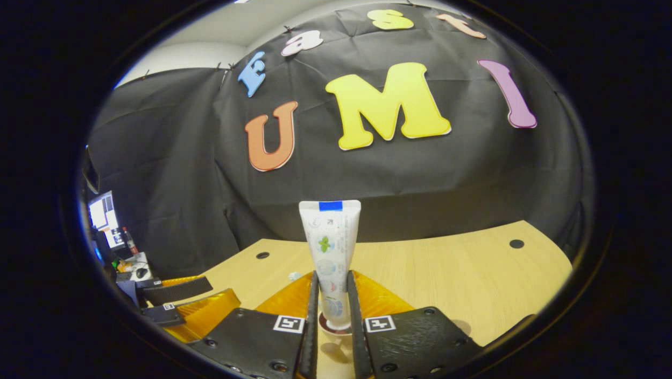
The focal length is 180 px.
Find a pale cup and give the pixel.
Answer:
[339, 332]

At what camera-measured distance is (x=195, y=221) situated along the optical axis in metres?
0.681

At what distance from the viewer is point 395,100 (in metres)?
0.466

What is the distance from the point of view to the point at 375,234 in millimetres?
537

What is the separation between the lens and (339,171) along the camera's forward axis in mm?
559

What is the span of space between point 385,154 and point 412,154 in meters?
0.083

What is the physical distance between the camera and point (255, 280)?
1.323 ft

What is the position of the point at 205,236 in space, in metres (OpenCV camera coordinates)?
(-0.713, 0.281, 0.705)

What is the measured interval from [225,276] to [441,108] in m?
0.921

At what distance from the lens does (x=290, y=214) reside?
2.086 ft

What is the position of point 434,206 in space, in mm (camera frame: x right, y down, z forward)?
(294, 54, 451)

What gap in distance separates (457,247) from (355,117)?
1.840 feet

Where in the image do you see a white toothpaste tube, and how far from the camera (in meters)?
(330, 246), 0.106 meters

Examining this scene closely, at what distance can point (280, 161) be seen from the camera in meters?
0.664

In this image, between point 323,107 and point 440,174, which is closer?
point 440,174

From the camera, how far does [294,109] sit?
639mm

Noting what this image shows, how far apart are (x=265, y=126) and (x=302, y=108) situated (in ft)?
0.698

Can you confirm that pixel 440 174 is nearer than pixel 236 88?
Yes

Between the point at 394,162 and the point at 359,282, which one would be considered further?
the point at 394,162
